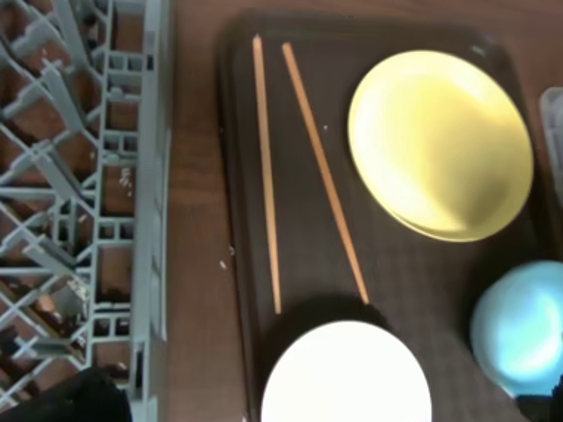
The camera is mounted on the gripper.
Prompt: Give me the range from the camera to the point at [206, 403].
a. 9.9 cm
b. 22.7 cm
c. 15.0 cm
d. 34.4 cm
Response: d. 34.4 cm

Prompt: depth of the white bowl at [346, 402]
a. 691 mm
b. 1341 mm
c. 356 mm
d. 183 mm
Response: c. 356 mm

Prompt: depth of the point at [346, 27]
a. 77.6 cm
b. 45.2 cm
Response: b. 45.2 cm

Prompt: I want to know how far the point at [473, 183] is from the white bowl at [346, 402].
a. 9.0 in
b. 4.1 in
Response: a. 9.0 in

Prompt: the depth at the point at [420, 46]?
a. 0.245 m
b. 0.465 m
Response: b. 0.465 m

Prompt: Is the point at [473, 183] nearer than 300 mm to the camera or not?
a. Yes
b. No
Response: b. No

